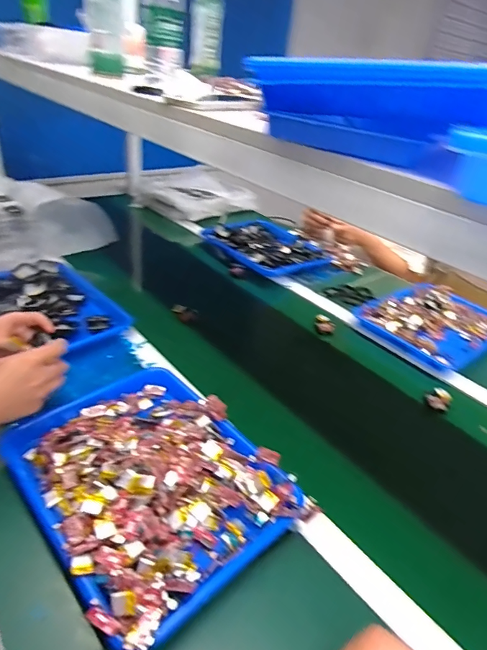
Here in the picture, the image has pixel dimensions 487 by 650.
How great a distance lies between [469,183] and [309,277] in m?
0.79

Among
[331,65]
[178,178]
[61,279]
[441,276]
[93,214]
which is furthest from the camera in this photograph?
[441,276]

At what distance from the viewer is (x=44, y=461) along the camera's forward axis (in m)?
0.55

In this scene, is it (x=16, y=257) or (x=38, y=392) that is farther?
(x=16, y=257)

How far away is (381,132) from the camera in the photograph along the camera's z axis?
450 millimetres

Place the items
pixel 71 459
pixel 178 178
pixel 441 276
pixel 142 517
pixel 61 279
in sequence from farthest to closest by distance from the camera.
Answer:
pixel 441 276 > pixel 178 178 > pixel 61 279 > pixel 71 459 > pixel 142 517

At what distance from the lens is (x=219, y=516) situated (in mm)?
518

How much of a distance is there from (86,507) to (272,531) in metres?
0.20

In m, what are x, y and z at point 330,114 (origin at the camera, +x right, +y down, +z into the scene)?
(0.089, -0.213, 0.431)

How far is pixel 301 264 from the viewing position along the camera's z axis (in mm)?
1079

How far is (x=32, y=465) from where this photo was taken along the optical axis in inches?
22.27

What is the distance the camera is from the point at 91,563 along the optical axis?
45.0cm

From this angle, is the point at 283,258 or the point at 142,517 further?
the point at 283,258

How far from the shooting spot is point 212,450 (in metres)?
0.59

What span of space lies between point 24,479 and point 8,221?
58.3 centimetres

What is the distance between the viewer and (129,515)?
0.48 m

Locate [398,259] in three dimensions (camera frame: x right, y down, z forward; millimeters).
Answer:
(455, -193, 1256)

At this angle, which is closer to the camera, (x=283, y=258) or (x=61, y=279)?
(x=61, y=279)

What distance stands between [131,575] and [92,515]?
0.254 ft

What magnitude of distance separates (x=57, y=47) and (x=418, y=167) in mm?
752

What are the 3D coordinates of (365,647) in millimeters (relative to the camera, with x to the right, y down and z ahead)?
(101, 265, 368)

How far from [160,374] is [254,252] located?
0.52 m

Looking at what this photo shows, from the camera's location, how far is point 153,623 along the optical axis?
1.333ft
